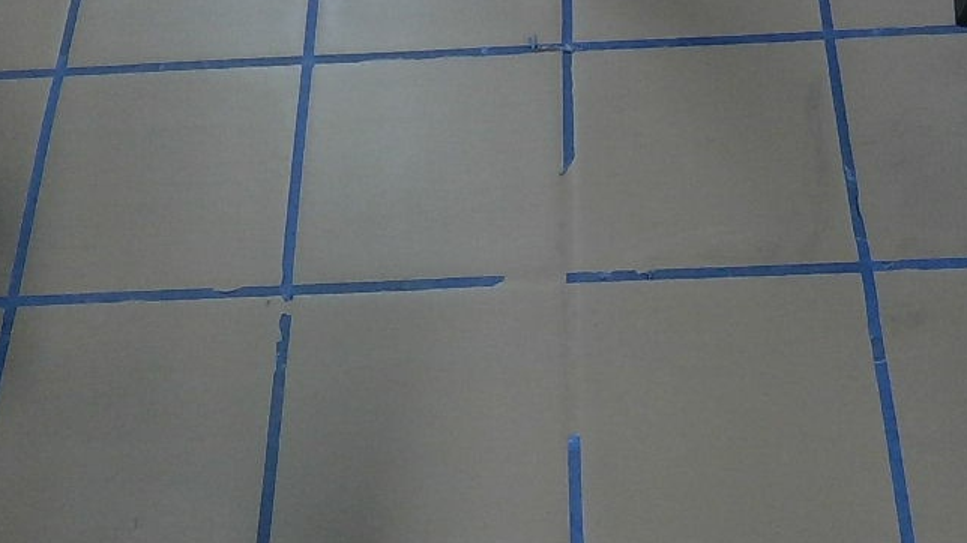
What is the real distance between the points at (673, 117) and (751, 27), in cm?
12.4
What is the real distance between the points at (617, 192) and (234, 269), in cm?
33.8
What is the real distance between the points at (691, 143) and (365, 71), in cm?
31.2
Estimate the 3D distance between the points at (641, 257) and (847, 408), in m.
0.208
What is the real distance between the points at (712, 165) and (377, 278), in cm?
30.8
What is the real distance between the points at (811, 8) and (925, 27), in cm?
10.5
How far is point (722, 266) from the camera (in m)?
0.877
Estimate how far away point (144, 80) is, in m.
0.994
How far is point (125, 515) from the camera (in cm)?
82.2
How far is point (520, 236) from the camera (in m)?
0.903
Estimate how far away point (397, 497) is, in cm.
81.7
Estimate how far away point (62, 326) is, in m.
0.894
